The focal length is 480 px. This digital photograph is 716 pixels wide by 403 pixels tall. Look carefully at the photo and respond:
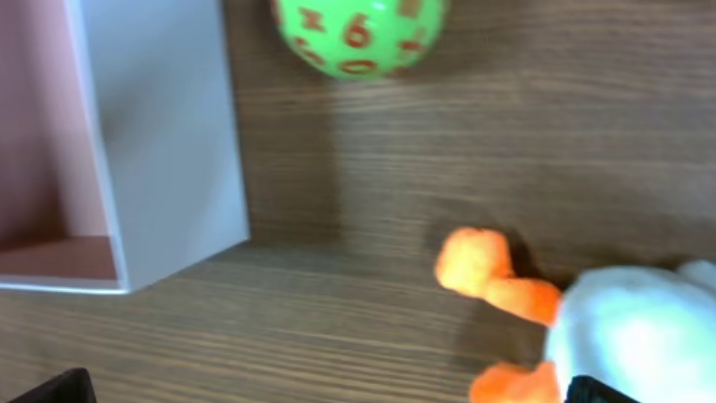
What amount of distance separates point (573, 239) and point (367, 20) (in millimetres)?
127

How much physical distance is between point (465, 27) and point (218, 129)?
0.122 metres

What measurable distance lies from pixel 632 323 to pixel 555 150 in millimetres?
79

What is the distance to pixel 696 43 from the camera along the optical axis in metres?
0.183

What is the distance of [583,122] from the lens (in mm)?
200

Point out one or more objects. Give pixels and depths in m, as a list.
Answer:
- ball [357,14]: 0.161 m

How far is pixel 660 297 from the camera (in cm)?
15.4

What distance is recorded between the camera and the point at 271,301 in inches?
10.49

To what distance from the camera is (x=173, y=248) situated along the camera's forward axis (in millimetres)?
202

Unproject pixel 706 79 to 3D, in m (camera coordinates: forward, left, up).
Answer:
(0.184, -0.129, 0.045)

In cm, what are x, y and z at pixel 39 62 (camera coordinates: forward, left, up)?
(29.0, 19.8, 8.6)

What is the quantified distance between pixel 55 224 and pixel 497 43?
0.294 metres

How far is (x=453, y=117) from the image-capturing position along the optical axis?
0.711 feet

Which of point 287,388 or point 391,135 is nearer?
point 391,135

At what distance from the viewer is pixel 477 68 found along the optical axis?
0.210 metres

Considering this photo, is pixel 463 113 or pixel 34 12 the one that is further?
pixel 34 12

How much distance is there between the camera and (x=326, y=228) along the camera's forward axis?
247 millimetres

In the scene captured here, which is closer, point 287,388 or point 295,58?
point 295,58
